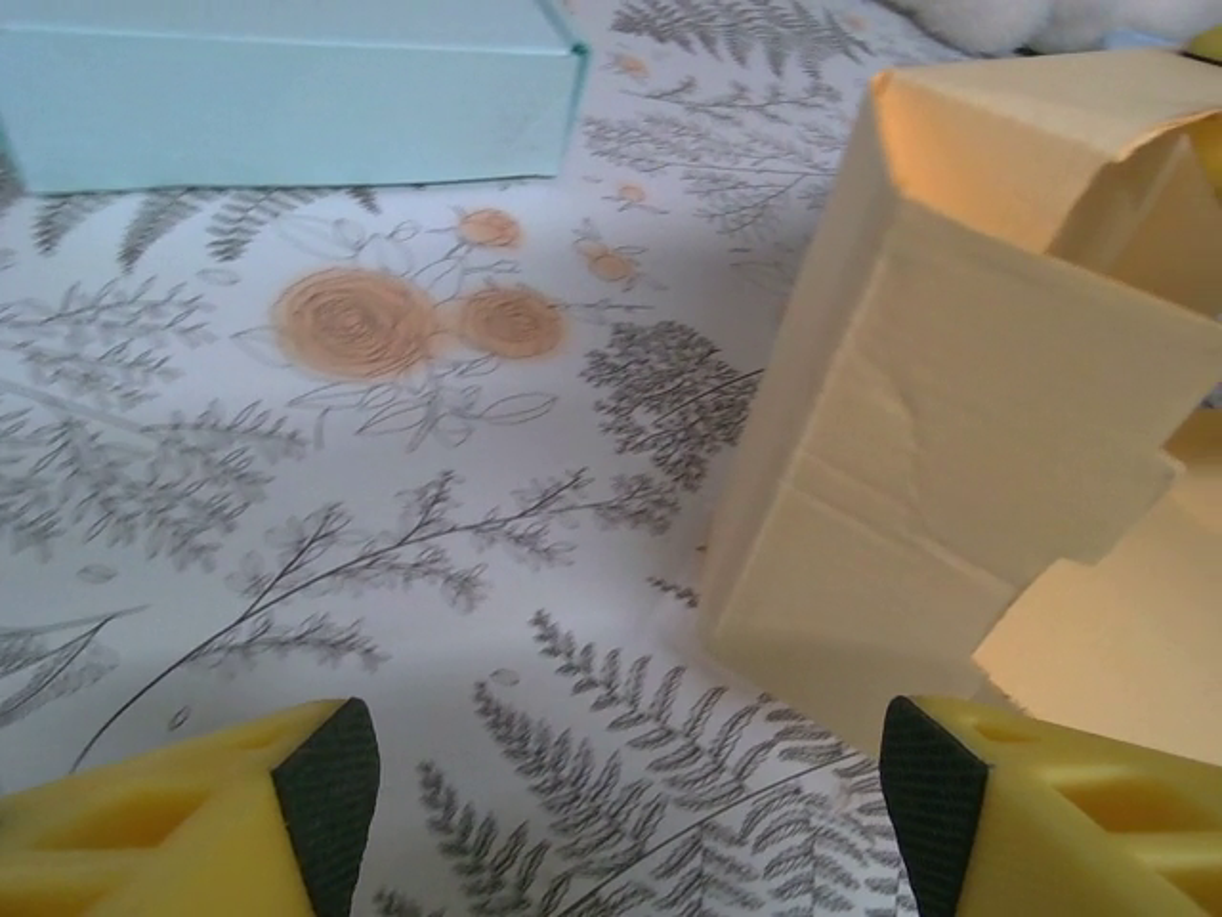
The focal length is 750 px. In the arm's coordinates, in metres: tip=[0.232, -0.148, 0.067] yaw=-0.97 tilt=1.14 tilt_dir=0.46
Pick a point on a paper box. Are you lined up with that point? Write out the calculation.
Paper box: at (999, 348)
Where the gripper would land if it went straight down: (546, 829)
Offset right in the picture ≈ 0.037 m
Offset up in the picture ≈ 0.038 m
Picture right, in the arm's axes = (cos(yaw), sin(yaw)) = (cos(-0.97), sin(-0.97)) = (0.565, -0.825)
Picture up, in the arm's axes = (-sin(yaw), cos(yaw)) = (0.825, 0.565)
Move = offset right × picture right + offset up × picture up = 0.037 × (0.565, -0.825) + 0.038 × (0.825, 0.565) = (0.052, -0.009) m
New position = tip + move = (0.232, -0.148) + (0.052, -0.009) = (0.284, -0.157) m
Length of the move = √(0.052² + (-0.009)²) = 0.053 m
Lined up (within 0.02 m)? 0.053 ≥ 0.02, so no
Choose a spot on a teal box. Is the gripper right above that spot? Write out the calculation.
Teal box: at (125, 94)
Where the gripper would land if it went straight down: (546, 829)
Offset right in the picture ≈ -0.119 m
Offset up in the picture ≈ 0.150 m
Picture right, in the arm's axes = (cos(yaw), sin(yaw)) = (cos(-0.97), sin(-0.97)) = (0.565, -0.825)
Picture up, in the arm's axes = (-sin(yaw), cos(yaw)) = (0.825, 0.565)
Move = offset right × picture right + offset up × picture up = -0.119 × (0.565, -0.825) + 0.150 × (0.825, 0.565) = (0.057, 0.183) m
New position = tip + move = (0.232, -0.148) + (0.057, 0.183) = (0.289, 0.035) m
Length of the move = √(0.057² + 0.183²) = 0.192 m
Lined up (within 0.02 m)? 0.192 ≥ 0.02, so no
